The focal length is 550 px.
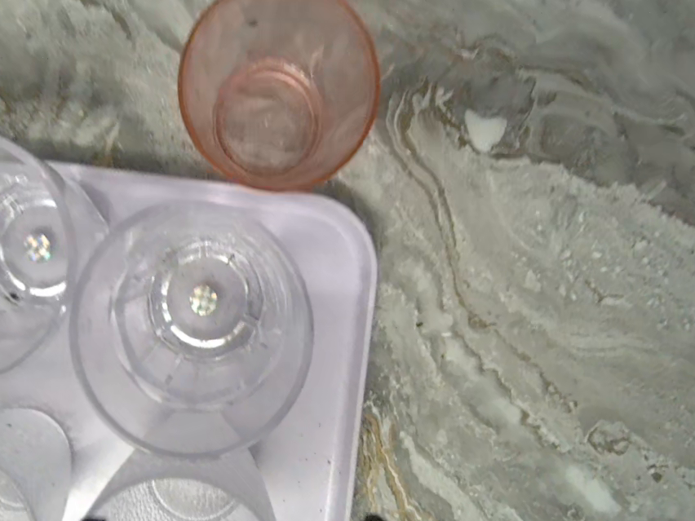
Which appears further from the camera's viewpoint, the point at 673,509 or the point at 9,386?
the point at 673,509

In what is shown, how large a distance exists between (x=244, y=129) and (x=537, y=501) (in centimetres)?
23.1

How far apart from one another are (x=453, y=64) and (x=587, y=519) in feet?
0.74

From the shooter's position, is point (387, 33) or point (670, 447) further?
point (670, 447)

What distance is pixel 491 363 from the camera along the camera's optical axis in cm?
30.1

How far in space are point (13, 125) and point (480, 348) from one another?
259 mm

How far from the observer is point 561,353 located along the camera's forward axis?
30.8 cm

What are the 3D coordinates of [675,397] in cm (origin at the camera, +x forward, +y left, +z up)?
(32.2, -16.1, -6.4)

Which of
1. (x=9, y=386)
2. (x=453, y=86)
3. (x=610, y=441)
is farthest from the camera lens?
(x=610, y=441)

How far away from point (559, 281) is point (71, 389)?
253 millimetres

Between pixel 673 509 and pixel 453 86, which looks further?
pixel 673 509

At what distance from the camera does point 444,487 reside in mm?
298

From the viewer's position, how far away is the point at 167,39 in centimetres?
26.1

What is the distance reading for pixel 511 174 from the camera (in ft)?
0.98

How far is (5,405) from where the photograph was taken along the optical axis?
24.9cm

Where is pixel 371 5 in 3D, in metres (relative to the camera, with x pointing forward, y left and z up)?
(0.283, -0.010, 0.121)

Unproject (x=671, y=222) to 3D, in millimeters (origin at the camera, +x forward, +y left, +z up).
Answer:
(318, -159, 19)

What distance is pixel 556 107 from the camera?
303 millimetres

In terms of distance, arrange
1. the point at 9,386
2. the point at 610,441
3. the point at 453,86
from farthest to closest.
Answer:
the point at 610,441, the point at 453,86, the point at 9,386

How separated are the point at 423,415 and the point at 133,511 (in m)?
0.16

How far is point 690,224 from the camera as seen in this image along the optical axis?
321 millimetres

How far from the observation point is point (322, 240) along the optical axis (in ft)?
0.91
